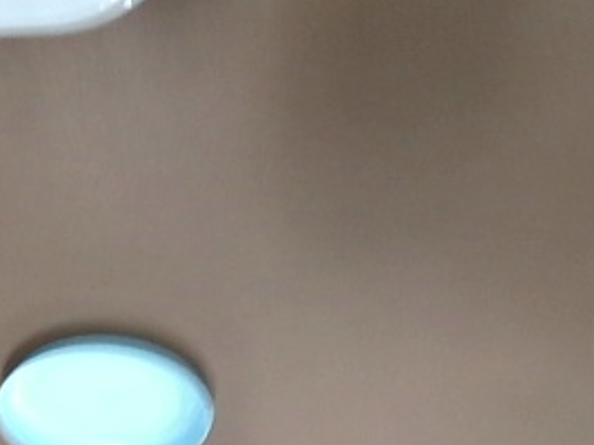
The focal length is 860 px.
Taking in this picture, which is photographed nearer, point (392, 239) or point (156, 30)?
point (156, 30)

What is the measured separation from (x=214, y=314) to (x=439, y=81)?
0.865ft

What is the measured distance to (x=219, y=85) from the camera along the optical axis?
1.791 ft

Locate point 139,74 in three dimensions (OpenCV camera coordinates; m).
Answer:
(-0.098, -0.091, 0.537)

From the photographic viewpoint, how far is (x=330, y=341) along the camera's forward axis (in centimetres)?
71.9

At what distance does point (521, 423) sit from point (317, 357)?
229 millimetres

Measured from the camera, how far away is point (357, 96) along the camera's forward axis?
558 mm

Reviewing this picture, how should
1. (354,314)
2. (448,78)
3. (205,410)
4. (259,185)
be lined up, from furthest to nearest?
(205,410) → (354,314) → (259,185) → (448,78)

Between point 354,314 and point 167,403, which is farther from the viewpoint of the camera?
point 167,403

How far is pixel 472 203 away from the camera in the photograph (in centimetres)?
62.5

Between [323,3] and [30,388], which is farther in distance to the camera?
[30,388]

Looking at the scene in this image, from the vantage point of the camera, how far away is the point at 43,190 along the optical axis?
0.595m

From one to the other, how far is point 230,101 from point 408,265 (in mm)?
201

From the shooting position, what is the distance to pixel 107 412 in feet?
2.517

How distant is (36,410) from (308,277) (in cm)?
29.0

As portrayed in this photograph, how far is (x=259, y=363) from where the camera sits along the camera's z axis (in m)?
0.735

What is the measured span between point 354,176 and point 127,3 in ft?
0.940

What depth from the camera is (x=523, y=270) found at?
0.675 meters

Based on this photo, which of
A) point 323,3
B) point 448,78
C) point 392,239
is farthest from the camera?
point 392,239

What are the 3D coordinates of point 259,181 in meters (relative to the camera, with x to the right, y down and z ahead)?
(-0.027, -0.028, 0.599)

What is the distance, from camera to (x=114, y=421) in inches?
30.52

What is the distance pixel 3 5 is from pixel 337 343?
1.482ft

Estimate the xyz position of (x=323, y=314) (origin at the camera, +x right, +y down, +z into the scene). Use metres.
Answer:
(0.021, 0.076, 0.697)
